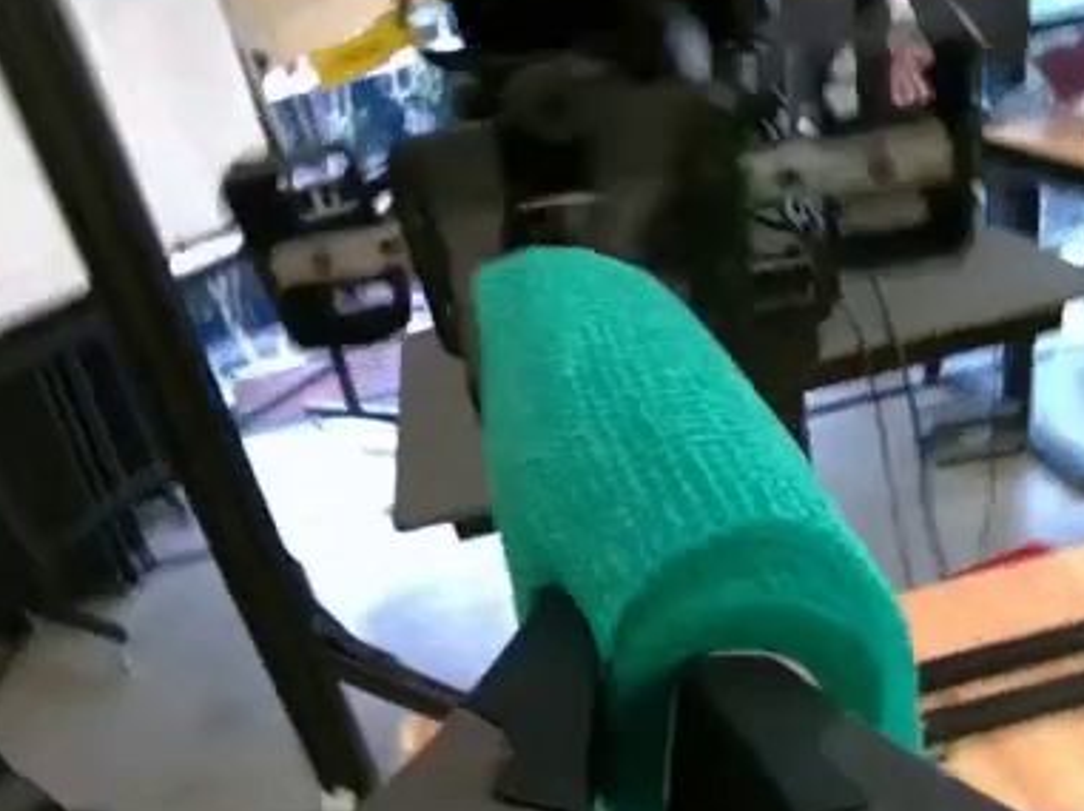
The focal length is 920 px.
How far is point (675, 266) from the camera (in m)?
0.203
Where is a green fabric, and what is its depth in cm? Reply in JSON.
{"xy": [670, 516], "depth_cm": 9.3}
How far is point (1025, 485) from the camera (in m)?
2.309
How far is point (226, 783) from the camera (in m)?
1.910
